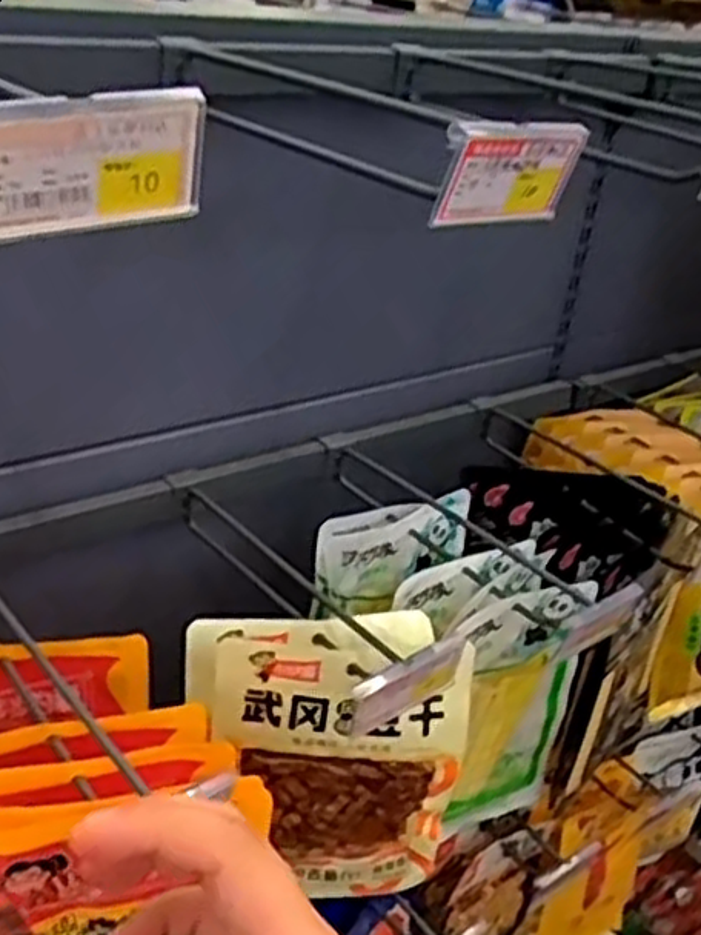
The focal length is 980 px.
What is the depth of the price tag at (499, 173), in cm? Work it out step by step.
Edges: (447, 134), (589, 134)
True size ≈ 6.3 cm
Size in pixels = 589 - 447 = 142 px
Depth = focal length · true size / size in pixels = 980 · 6.3 / 142 = 43.5 cm
